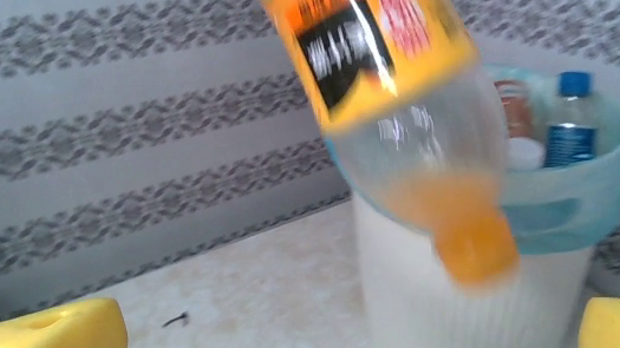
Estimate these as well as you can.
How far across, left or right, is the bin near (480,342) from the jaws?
Right by 11.7 centimetres.

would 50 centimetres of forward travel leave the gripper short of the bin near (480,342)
No.

